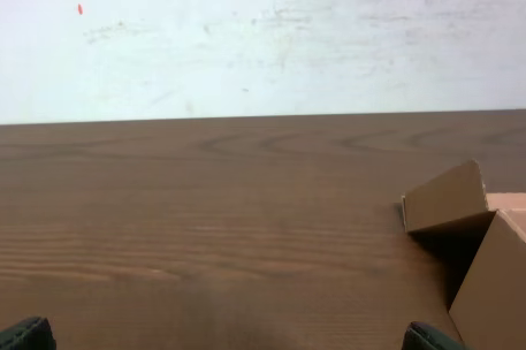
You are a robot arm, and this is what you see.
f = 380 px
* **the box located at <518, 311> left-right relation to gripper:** right
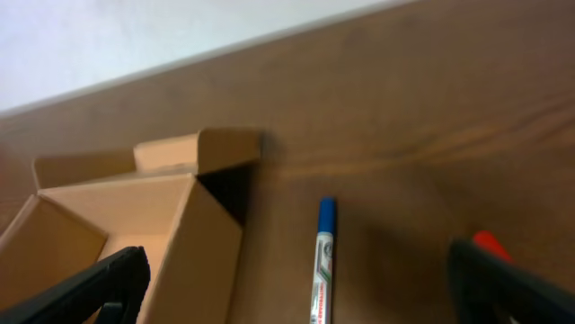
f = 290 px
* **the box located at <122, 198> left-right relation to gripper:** left
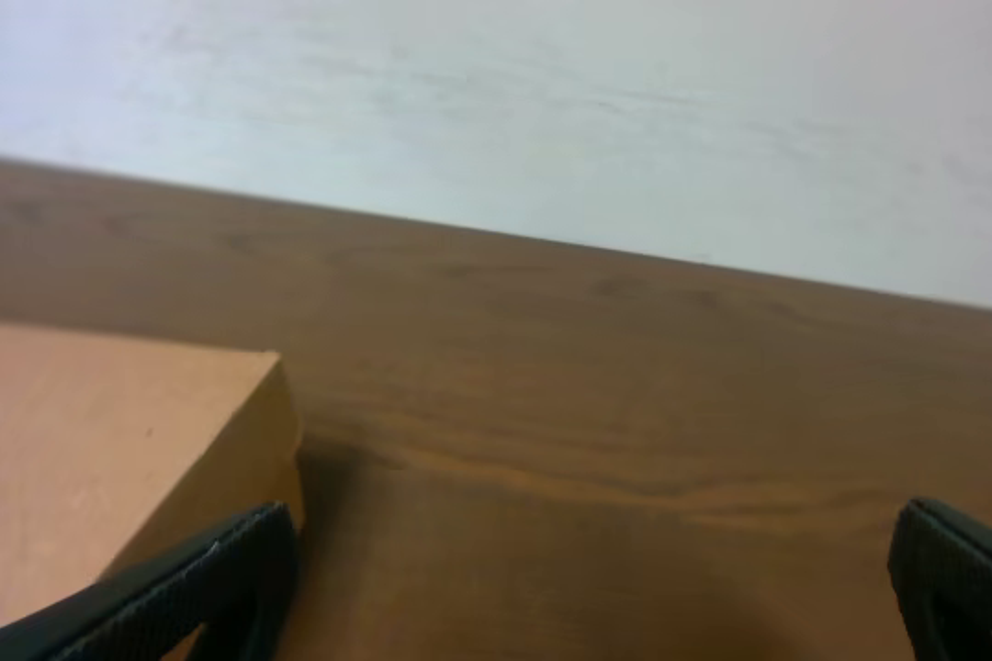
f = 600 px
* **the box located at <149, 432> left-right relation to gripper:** left
